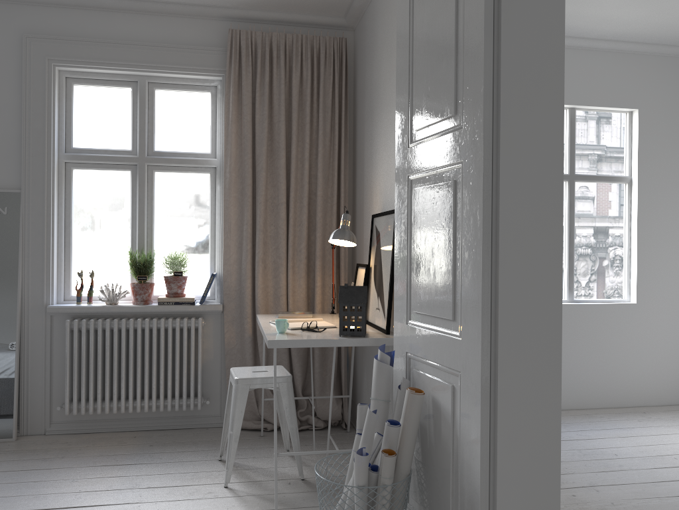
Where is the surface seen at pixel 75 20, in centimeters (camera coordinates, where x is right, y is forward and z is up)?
(-170, 379, 149)

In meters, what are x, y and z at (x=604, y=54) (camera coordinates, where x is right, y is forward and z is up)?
(2.03, 4.50, 1.52)

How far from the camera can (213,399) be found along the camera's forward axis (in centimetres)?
396

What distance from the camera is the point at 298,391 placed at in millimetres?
3885

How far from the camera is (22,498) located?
109 inches

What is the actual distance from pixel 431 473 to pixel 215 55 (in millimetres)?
2993

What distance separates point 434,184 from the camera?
7.17ft

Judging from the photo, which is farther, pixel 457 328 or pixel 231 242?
pixel 231 242

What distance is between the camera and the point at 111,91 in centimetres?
395

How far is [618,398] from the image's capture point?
4.53 m

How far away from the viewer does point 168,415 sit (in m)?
3.91

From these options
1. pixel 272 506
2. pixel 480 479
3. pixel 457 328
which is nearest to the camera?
pixel 480 479

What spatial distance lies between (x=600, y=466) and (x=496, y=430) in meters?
1.77

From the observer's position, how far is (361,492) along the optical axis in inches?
82.1

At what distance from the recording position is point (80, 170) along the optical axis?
12.8 feet

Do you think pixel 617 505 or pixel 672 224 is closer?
pixel 617 505

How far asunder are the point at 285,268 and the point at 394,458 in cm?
200

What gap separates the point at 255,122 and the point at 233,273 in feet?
3.30

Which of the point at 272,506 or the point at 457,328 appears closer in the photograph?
the point at 457,328

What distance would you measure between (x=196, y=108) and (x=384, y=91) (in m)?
1.44

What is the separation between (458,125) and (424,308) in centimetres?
69

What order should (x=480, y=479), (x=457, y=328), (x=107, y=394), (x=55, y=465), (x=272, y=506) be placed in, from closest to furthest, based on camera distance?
(x=480, y=479), (x=457, y=328), (x=272, y=506), (x=55, y=465), (x=107, y=394)

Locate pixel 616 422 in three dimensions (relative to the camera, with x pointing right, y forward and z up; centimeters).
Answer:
(194, 412, -119)
